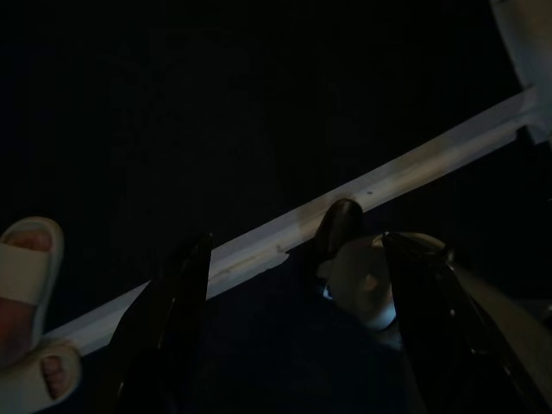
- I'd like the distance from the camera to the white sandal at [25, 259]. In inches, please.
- It's about 23.5 inches away.
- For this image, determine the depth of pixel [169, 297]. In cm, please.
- Close to 7.4 centimetres.
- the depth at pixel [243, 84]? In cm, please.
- Depth: 61.1 centimetres.
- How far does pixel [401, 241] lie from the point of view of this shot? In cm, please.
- 10.2 centimetres, roughly.
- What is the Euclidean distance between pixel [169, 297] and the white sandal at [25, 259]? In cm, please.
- Close to 67.1 centimetres.
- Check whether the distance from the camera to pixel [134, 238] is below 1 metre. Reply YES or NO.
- YES
